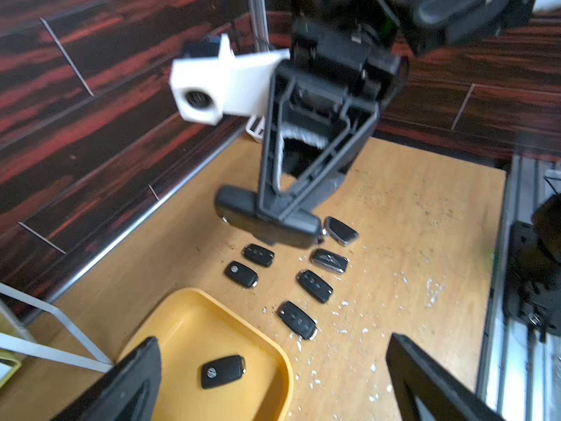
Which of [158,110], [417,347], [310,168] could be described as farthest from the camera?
[158,110]

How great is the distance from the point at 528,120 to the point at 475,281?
14.77 inches

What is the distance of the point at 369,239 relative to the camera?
0.503 metres

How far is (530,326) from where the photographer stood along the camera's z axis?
0.376 meters

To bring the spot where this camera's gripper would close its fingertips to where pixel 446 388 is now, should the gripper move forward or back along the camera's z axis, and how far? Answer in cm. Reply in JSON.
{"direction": "back", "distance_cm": 2.6}

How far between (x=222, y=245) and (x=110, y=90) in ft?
1.212

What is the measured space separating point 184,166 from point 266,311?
465 millimetres

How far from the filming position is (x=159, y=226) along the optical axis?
0.567 metres

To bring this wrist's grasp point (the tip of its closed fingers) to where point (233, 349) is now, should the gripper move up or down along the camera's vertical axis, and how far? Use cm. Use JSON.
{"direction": "down", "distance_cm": 16.4}

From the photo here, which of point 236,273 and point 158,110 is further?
point 158,110

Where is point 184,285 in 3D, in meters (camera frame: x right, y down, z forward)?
(-0.194, 0.141, 0.468)

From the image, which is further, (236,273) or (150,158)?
(150,158)

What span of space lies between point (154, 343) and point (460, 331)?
46.4cm

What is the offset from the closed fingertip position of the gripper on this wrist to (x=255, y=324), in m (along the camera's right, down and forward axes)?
(-0.042, 0.137, 0.318)

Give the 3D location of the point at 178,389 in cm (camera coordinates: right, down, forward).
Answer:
(-15.9, 25.9, 35.5)

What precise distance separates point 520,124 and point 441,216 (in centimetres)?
27.2

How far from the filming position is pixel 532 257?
0.403 meters

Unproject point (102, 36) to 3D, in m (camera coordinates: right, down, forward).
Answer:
(-0.325, -0.297, 0.419)

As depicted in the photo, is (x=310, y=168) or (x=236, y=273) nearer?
(x=310, y=168)

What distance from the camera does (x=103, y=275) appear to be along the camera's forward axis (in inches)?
19.50

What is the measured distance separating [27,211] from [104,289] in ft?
0.631

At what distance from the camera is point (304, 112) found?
13.6 centimetres

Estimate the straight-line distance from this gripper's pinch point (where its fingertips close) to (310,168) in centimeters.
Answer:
8.1

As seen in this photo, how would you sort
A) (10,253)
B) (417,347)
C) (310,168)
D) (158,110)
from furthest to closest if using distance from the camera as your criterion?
(158,110) > (10,253) > (310,168) > (417,347)

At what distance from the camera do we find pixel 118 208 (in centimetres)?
56.1

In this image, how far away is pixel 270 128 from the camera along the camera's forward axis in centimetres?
13.5

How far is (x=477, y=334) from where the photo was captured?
0.381m
